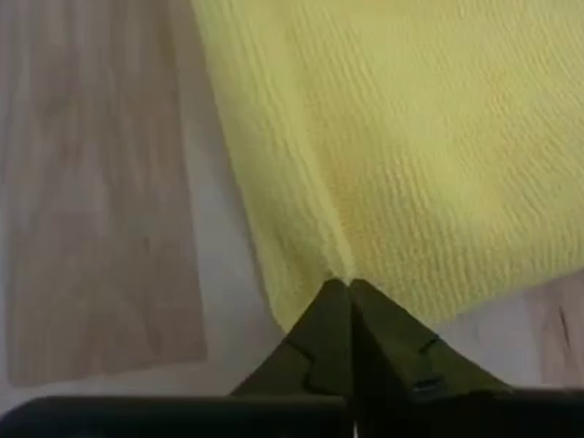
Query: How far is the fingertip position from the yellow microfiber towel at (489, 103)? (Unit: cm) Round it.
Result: 6 cm
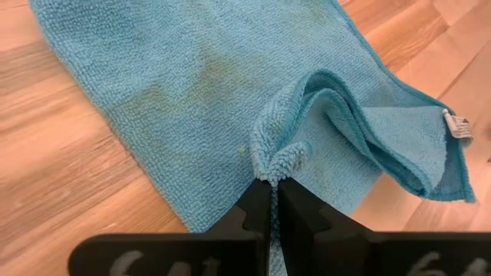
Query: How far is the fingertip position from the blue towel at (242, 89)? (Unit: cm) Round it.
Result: 7 cm
